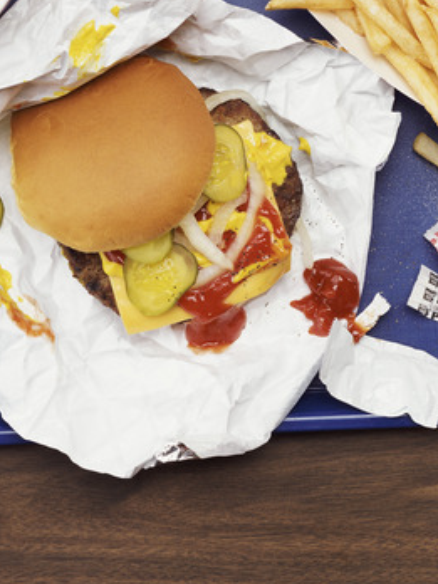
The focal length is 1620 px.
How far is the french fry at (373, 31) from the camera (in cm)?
79.1
